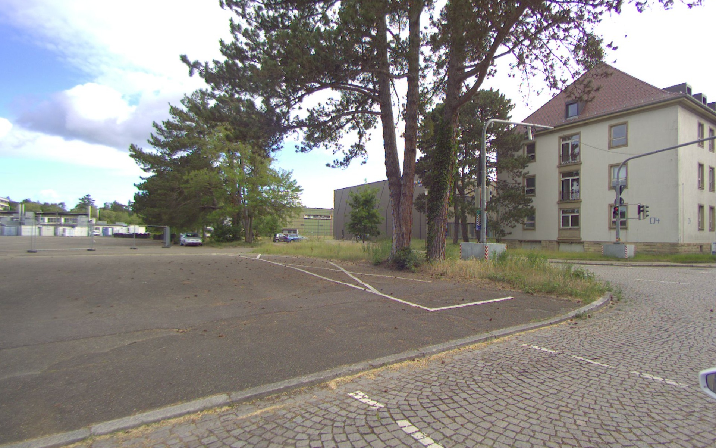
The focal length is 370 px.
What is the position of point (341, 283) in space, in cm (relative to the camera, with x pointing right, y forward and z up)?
(-49, 925, -139)

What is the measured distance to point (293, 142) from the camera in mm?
19487

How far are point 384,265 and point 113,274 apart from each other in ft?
26.8

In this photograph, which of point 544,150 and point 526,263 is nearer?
point 526,263

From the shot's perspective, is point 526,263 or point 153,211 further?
point 153,211

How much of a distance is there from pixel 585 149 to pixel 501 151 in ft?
24.5

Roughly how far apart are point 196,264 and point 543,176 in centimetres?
3630

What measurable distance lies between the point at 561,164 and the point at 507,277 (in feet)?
103

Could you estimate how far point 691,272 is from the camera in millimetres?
14087

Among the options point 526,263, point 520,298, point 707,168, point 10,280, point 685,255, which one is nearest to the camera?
point 520,298

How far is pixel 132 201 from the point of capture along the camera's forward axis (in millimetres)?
43657

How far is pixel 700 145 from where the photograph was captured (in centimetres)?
3264

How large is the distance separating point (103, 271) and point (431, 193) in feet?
35.3

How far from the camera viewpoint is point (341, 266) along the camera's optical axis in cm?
1291

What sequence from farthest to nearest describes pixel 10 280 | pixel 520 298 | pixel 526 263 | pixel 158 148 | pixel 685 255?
pixel 158 148, pixel 685 255, pixel 526 263, pixel 10 280, pixel 520 298

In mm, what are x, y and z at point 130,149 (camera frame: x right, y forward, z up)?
(-26073, 41605, 8362)

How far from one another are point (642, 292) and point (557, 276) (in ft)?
6.96

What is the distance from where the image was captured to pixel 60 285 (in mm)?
7937

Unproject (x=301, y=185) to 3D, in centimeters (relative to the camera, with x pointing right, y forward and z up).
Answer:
(-665, 4145, 446)

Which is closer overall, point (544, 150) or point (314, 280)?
point (314, 280)

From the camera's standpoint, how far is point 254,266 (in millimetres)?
11906

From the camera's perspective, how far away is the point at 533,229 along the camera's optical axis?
38901mm

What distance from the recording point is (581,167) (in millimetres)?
34970
